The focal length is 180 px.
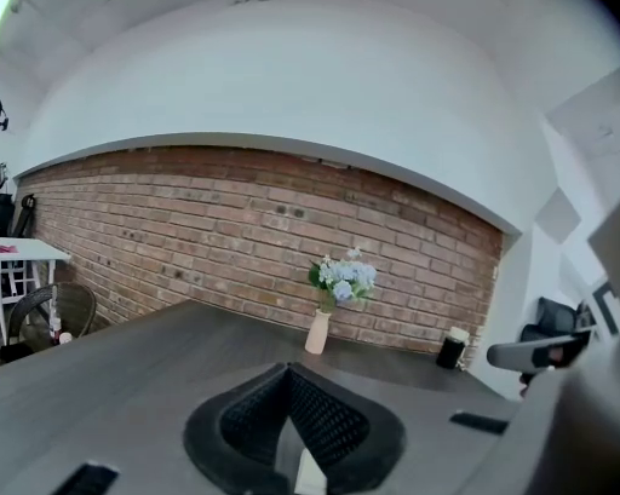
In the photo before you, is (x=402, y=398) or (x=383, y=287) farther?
(x=383, y=287)

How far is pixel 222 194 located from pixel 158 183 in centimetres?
36.9

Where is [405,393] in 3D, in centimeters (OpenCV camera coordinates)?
(25.7, 36.0, 36.0)

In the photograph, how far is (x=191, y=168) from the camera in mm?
703

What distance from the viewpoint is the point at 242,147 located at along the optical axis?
67.4 cm

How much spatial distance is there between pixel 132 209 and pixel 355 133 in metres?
1.06

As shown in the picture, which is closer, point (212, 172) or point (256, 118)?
point (256, 118)

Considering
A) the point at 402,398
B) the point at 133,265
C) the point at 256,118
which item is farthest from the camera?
the point at 133,265

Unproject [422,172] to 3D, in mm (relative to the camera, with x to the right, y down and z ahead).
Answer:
(403, -273, 605)

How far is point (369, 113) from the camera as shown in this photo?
61.3 centimetres

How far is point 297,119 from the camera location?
0.60 m

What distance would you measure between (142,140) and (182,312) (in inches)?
32.95

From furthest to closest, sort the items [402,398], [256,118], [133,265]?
1. [133,265]
2. [256,118]
3. [402,398]

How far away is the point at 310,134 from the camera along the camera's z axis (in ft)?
1.95

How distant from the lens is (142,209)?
0.67 meters

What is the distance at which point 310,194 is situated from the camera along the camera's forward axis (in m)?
0.72

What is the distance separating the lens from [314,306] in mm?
685

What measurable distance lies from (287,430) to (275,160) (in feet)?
2.75

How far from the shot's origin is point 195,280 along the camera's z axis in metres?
0.66

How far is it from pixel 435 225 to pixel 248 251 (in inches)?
31.30

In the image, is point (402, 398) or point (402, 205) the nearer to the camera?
point (402, 398)

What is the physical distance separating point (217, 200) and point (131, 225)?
0.50 m

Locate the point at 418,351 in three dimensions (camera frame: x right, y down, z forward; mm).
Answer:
(494, 442, 685)
